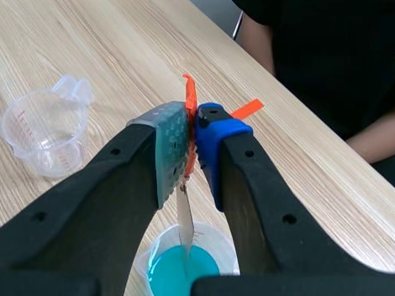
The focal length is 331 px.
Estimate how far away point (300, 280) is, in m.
0.04
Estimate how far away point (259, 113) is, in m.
0.56
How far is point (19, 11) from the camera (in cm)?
60.2
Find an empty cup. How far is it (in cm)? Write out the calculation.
Pixel: (45, 127)
Edges: (37, 174), (48, 89)
Size in the image = sqrt((48 - 37)^2 + (174 - 89)^2) = 86 px
Actual size ≈ 10.8 cm
Distance from the camera = focal length * actual size / size in the image = 331 * 10.8 / 86 = 41.6 cm
